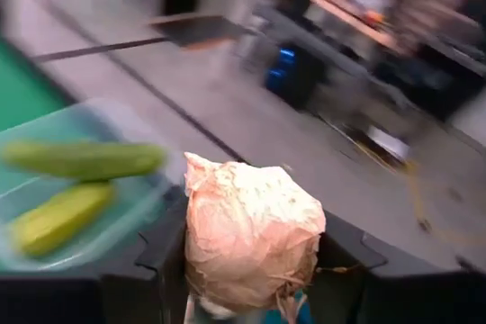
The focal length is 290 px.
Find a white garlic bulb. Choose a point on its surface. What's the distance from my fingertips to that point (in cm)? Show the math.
Where the fingertips would meet: pixel (234, 212), depth ≈ 10.9 cm
White garlic bulb: pixel (253, 229), depth ≈ 7.6 cm
Forward = object depth - fingertip depth = 7.6 - 10.9 = -3.3 cm
Right of the fingertips ≈ 0.2 cm
Down from the fingertips ≈ -0.1 cm
Total distance = sqrt(forward^2 + right^2 + down^2) = sqrt((-3.3)^2 + 0.2^2 + (-0.1)^2) = 3.3 cm
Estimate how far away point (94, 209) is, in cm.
32.6
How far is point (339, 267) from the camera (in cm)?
6.6
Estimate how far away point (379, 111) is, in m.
3.22
